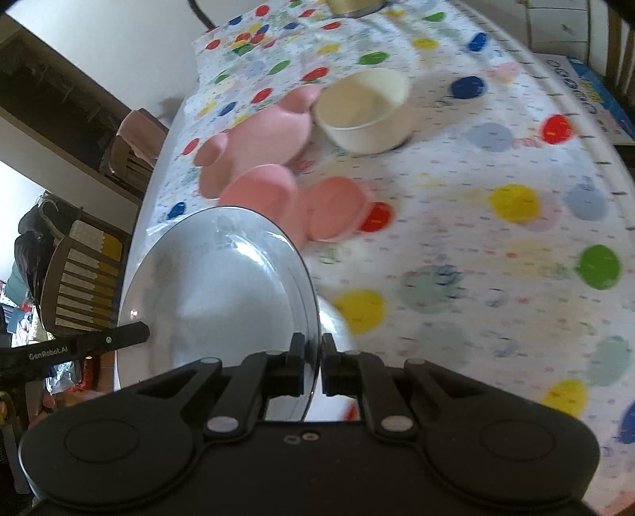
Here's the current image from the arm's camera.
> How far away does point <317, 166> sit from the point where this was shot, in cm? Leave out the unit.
34.5
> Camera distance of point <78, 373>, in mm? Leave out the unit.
1646
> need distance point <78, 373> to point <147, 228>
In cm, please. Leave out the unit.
206.4
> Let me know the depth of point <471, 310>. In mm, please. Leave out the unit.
214
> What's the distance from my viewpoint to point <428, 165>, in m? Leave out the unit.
0.276
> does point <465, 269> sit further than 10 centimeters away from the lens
Yes
